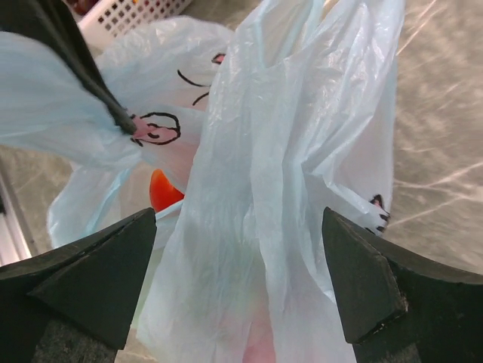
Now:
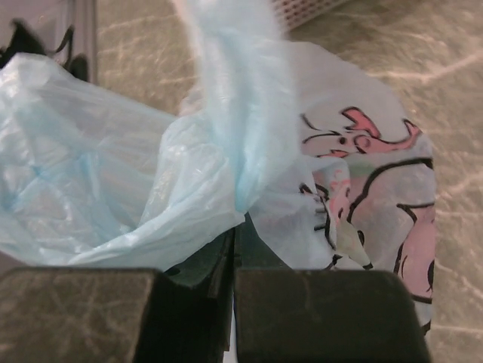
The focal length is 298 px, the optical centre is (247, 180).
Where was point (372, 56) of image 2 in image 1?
hidden
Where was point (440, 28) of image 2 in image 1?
out of view
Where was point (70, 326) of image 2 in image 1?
on the gripper
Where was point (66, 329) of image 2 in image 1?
on the gripper
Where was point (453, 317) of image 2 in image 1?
[395, 213]
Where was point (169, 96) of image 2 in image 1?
hidden
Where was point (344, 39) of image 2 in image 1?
[222, 16]
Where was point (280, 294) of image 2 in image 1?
on the gripper
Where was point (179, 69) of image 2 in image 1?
hidden
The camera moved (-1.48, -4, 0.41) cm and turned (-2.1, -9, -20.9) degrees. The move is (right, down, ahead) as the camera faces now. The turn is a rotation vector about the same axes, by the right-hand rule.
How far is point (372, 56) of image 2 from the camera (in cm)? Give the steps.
In image 1: hidden, so can't triangulate
Estimated depth: about 35.2 cm
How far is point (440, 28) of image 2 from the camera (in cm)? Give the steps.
In image 1: out of view, so can't triangulate
Estimated depth: about 33.5 cm
